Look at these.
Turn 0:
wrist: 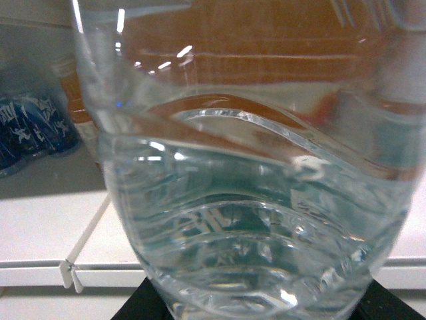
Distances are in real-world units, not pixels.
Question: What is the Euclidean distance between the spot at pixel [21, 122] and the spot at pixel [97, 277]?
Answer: 39.6 centimeters.

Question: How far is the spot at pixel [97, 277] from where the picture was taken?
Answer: 33.0 centimeters.

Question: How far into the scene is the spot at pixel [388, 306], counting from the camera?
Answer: 6.1 centimeters.

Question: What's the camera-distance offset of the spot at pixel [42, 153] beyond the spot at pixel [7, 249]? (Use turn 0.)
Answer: 20.1 centimeters.

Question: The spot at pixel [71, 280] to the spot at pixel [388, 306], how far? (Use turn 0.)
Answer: 39.6 centimeters.

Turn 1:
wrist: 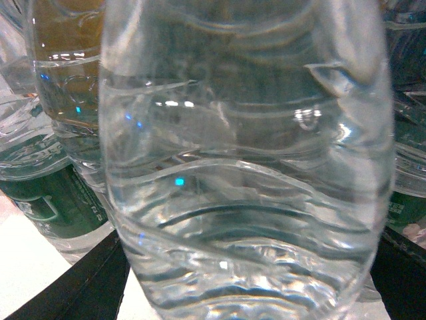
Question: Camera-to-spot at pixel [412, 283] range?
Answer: 7.3 centimeters.

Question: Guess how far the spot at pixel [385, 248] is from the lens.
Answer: 8.2 centimeters.

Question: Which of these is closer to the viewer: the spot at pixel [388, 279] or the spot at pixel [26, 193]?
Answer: The spot at pixel [388, 279].

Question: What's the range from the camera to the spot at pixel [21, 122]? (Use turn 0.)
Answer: 53.5 centimeters.

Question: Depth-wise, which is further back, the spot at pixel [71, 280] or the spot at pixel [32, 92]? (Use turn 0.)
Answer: The spot at pixel [32, 92].

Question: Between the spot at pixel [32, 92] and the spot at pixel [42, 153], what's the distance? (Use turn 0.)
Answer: 14.5 centimeters.

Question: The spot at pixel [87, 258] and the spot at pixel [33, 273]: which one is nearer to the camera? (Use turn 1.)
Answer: The spot at pixel [87, 258].

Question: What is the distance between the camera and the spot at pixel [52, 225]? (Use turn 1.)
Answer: 16.0 centimeters.

